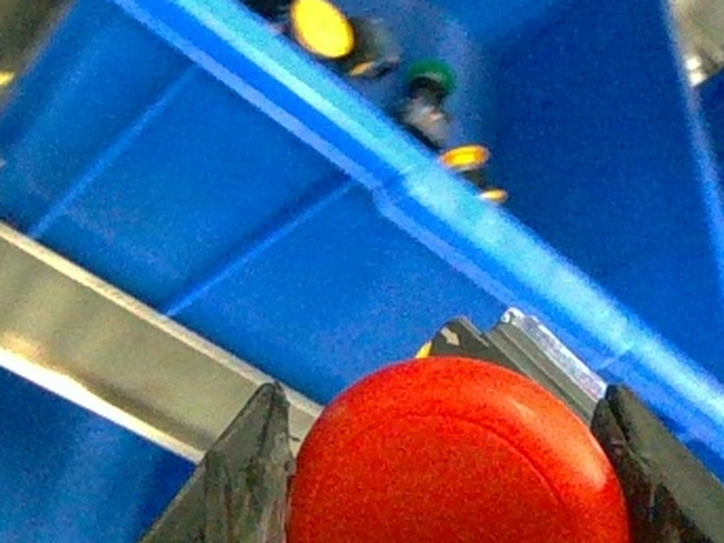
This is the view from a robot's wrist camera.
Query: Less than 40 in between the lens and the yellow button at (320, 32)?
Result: yes
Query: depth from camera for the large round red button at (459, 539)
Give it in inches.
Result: roughly 3.2 in
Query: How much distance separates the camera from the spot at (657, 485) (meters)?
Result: roughly 0.081 m
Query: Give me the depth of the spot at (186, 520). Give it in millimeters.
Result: roughly 74 mm
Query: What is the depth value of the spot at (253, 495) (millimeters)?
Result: roughly 78 mm
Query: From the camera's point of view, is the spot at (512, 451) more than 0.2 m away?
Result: no
